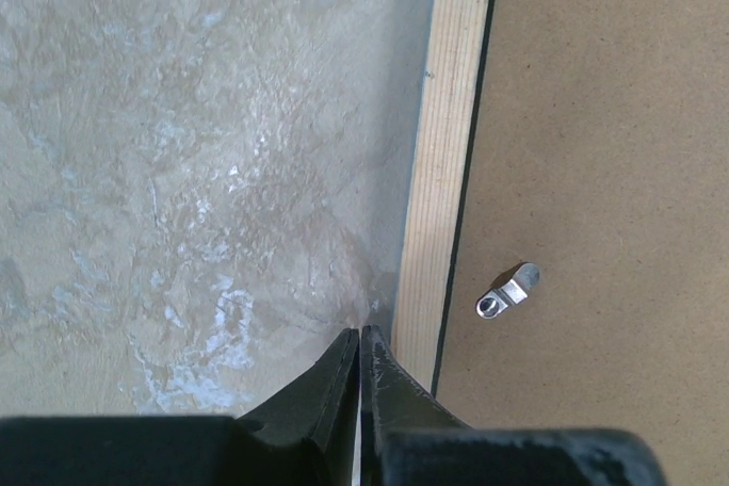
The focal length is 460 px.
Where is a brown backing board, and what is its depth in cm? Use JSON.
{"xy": [651, 175], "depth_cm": 13.8}
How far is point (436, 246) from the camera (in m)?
0.136
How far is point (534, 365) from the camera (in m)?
0.156
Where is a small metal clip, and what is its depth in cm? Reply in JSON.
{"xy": [507, 293], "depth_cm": 14.4}
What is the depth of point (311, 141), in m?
0.146
